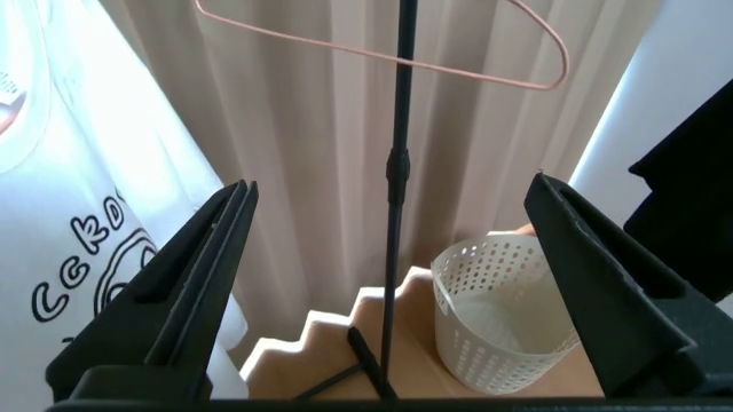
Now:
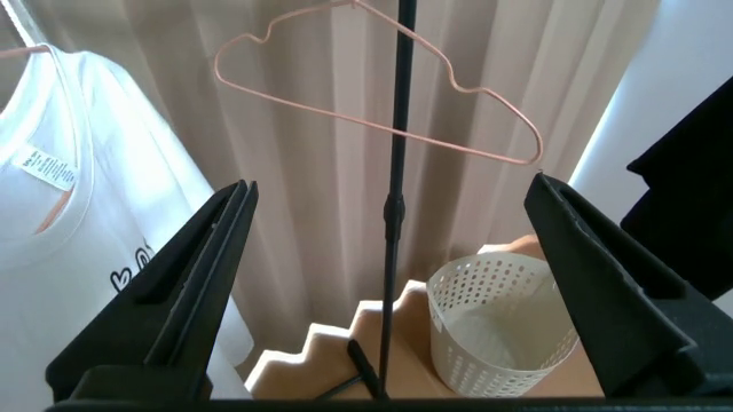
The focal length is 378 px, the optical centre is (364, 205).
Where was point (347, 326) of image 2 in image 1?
[347, 314]
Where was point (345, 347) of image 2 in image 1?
[345, 335]
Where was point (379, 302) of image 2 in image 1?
[381, 289]
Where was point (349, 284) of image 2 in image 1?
[349, 271]
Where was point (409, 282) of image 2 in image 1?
[412, 268]
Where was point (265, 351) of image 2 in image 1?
[260, 339]
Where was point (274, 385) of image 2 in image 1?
[270, 374]
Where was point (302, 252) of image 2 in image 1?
[299, 231]
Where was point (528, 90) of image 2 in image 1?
[538, 59]
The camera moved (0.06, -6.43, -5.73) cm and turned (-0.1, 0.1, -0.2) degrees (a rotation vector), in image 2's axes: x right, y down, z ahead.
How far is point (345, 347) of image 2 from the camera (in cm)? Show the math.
Match in image 1: (345, 335)
Lens distortion: small
Without the rotation = (345, 335) rotated by (0.1, -0.1, 0.2) degrees = (344, 334)
Shift in y = 334 - 347 = -13 px
Pixels from centre = 334 - 205 = 129 px
Depth = (focal length * move down - pixels from centre * move ahead) / shift = (378 * (-6.43) - 129 * (-5.73)) / (-13) = (-2430.54 - (-739.17)) / (-13) = -1691.37 / (-13) = 130.1 cm
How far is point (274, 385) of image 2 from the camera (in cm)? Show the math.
Match in image 1: (270, 374)
Lens distortion: small
Without the rotation = (270, 374) rotated by (0.1, -0.1, 0.2) degrees = (269, 373)
Shift in y = 373 - 385 = -12 px
Pixels from centre = 373 - 205 = 168 px
Depth = (focal length * move down - pixels from centre * move ahead) / shift = (378 * (-6.43) - 168 * (-5.73)) / (-12) = (-2430.54 - (-962.64)) / (-12) = -1467.9 / (-12) = 122.3 cm
